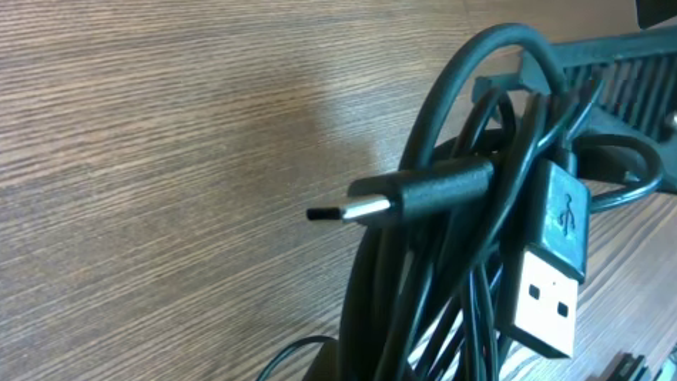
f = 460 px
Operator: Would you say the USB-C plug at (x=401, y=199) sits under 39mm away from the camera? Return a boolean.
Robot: false
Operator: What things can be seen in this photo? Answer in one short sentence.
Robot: There is a bundle of black cable with two connectors, a dark ridged object and a wood-patterned surface.
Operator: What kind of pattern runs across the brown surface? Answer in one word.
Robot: Woodgrain
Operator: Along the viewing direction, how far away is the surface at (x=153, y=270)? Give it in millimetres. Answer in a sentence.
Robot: Looking through the camera, the surface at (x=153, y=270) is about 240mm away.
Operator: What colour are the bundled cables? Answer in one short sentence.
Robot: The bundled cables are black.
